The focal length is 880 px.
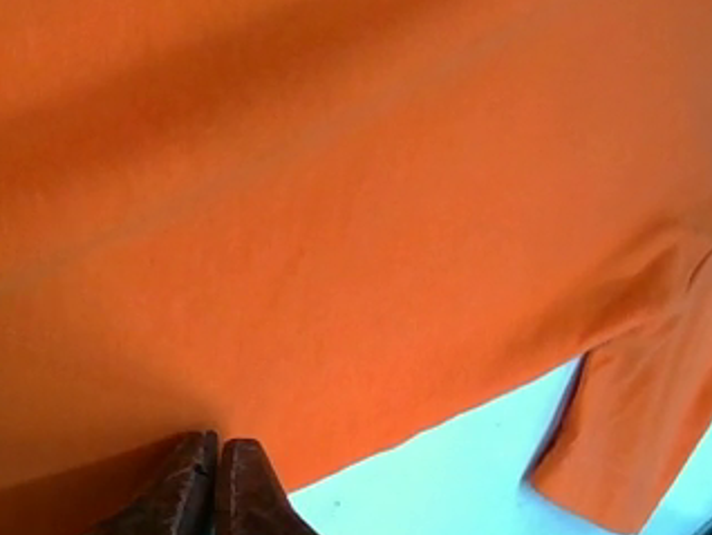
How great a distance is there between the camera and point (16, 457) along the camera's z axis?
119 mm

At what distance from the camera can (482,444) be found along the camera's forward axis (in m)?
0.243

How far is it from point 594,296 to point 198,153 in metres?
0.149

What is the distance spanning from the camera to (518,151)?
187 mm

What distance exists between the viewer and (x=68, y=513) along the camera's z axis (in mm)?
131

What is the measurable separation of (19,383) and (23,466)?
0.048ft

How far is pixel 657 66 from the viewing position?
215 millimetres

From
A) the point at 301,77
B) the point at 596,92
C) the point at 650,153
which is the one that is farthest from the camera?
the point at 650,153

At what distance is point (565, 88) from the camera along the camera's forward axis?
0.623 feet

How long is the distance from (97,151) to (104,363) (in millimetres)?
34

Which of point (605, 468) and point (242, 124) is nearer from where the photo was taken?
point (242, 124)

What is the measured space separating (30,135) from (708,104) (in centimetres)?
19.4

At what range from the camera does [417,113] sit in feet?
0.519

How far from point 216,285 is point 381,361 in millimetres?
55

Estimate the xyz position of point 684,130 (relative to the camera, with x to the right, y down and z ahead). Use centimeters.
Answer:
(8.3, -3.4, 24.0)

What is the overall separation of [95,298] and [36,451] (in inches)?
0.97

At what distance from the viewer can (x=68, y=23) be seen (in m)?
0.099

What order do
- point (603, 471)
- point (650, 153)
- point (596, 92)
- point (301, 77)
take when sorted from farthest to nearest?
1. point (603, 471)
2. point (650, 153)
3. point (596, 92)
4. point (301, 77)

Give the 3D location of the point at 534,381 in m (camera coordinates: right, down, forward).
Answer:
(0.046, 0.030, 0.234)

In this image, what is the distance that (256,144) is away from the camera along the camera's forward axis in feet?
0.425

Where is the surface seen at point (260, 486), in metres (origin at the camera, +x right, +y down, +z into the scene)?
(-0.013, 0.029, 0.114)

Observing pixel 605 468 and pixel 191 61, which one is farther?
pixel 605 468

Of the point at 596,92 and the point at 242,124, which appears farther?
the point at 596,92
